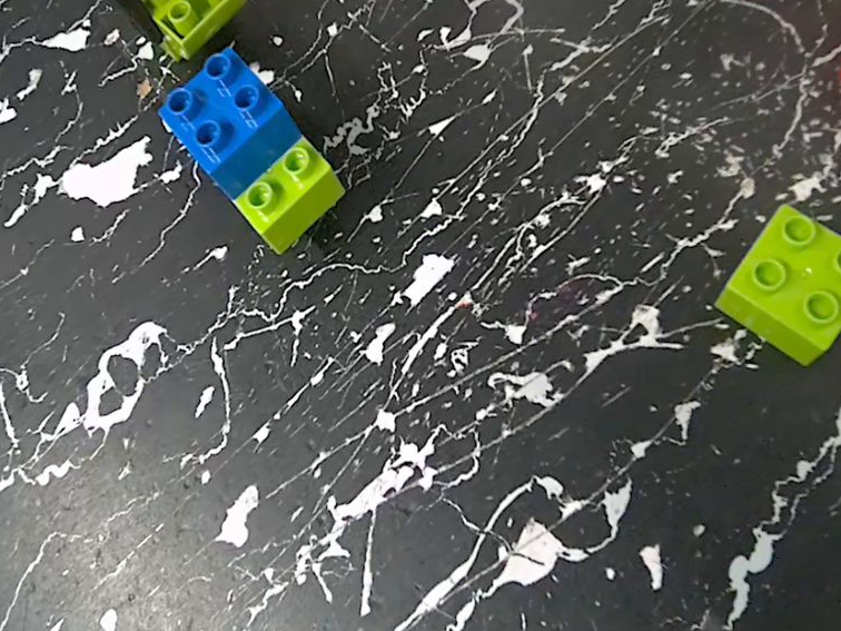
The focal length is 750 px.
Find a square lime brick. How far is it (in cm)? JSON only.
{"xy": [802, 279], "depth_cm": 22.0}
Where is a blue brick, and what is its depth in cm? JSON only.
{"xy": [224, 112], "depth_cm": 23.8}
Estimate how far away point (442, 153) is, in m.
0.28
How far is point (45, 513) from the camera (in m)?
0.27
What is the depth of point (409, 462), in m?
0.25
